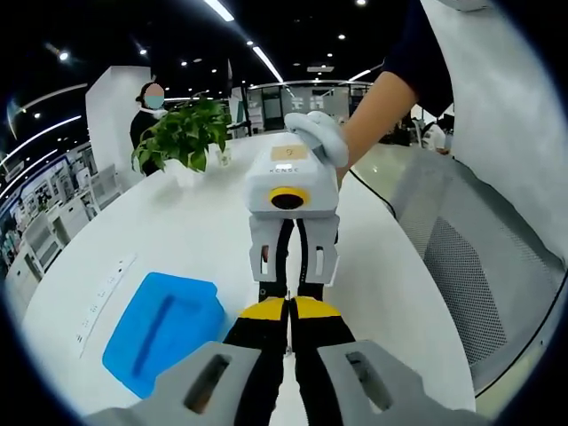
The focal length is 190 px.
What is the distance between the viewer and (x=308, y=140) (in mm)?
131

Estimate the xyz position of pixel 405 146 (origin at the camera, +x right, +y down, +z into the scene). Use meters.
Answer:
(3.547, -2.042, 4.631)

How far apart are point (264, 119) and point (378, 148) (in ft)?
11.239

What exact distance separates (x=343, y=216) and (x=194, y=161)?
0.485 meters

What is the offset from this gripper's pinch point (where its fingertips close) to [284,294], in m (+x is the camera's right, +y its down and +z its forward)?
(-0.007, 0.013, 0.043)

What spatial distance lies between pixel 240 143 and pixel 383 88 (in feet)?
4.519

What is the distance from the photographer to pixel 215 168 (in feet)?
2.715

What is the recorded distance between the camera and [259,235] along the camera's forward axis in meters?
0.173

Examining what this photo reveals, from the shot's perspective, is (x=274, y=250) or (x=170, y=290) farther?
(x=170, y=290)

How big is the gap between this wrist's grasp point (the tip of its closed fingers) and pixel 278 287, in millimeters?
44

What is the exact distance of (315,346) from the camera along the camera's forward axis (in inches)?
2.24

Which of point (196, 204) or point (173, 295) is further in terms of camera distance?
point (196, 204)

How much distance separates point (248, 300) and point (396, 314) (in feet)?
0.638

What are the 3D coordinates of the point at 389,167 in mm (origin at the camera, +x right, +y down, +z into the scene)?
(1967, -914, 3203)

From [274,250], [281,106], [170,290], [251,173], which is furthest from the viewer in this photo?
[281,106]

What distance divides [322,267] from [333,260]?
11mm

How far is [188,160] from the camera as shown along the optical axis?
0.534m

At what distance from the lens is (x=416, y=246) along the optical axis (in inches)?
12.03

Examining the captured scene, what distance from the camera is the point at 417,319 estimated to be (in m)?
0.166

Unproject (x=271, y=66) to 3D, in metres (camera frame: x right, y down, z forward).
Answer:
(-0.460, -4.046, 3.950)

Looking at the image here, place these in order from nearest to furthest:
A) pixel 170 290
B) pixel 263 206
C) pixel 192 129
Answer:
pixel 263 206
pixel 170 290
pixel 192 129

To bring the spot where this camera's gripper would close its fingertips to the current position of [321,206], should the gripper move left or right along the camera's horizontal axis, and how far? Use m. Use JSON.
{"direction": "right", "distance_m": 0.023}

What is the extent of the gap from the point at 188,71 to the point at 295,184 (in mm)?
5151

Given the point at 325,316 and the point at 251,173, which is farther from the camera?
the point at 251,173

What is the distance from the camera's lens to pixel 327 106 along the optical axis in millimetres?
5029

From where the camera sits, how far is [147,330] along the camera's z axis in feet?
0.547

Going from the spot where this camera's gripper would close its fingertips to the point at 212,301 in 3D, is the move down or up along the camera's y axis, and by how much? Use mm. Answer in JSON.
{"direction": "down", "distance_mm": 42}
